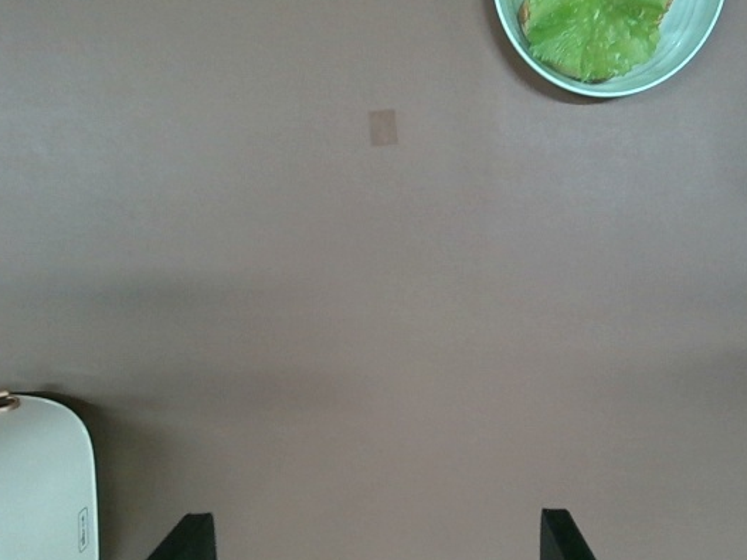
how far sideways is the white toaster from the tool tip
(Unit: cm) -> left by 29.1 cm
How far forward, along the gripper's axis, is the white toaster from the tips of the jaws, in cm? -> about 24.7 cm
